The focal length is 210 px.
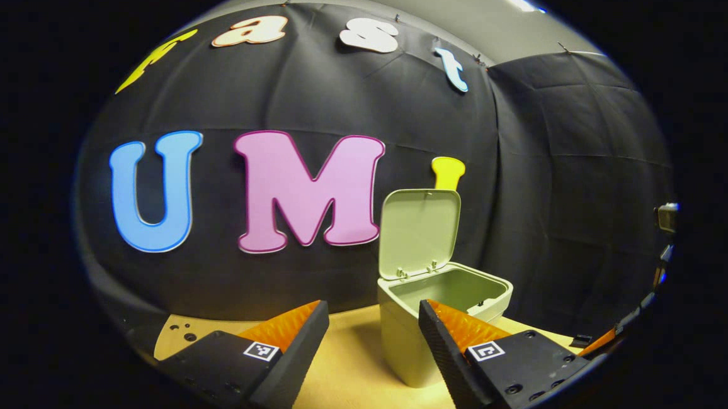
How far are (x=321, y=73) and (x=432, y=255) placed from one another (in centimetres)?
56.5

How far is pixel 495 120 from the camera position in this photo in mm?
785

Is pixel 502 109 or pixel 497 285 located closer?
pixel 497 285

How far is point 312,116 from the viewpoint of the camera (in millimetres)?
414

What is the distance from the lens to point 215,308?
0.348 meters

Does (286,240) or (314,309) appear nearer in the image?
(314,309)

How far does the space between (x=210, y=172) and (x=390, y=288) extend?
0.453m

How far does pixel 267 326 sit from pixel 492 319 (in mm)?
315

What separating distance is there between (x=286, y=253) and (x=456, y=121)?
74.0cm

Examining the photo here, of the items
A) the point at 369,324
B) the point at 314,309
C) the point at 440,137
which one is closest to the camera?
the point at 314,309

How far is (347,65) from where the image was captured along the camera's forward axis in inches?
16.88

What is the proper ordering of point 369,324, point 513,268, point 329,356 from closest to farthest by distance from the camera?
point 329,356 < point 369,324 < point 513,268

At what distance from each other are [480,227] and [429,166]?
17.39 inches

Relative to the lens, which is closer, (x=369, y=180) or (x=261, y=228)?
(x=261, y=228)

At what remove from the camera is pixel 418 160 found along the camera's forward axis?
0.566 meters

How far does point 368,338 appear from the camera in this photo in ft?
1.422

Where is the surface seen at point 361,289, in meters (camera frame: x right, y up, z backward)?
(-0.010, -0.279, -0.535)

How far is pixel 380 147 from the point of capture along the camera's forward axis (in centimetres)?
50.4

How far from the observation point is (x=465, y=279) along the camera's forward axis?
0.364 meters

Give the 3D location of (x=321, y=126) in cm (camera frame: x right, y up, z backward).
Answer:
(-9.9, 20.6, -42.8)

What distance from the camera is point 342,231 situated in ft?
1.584

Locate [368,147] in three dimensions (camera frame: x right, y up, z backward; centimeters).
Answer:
(1.1, 16.3, -48.8)

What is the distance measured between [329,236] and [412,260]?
203 millimetres
